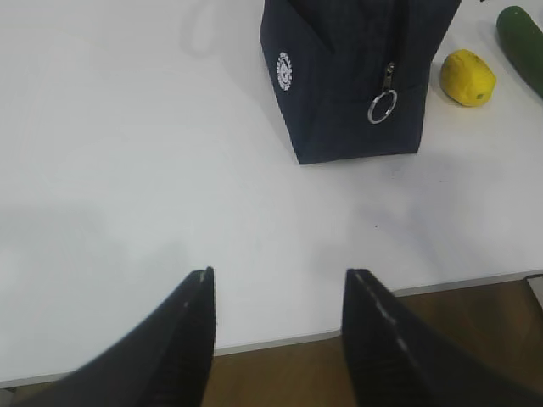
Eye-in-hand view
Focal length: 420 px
The vertical component of the bag near x=348, y=61's offset from the gripper axis, in the wrist image, is 2.0 inches up.
In the pointing direction, the distance still to close between the jaws and the bag near x=348, y=61 is 8.6 inches.
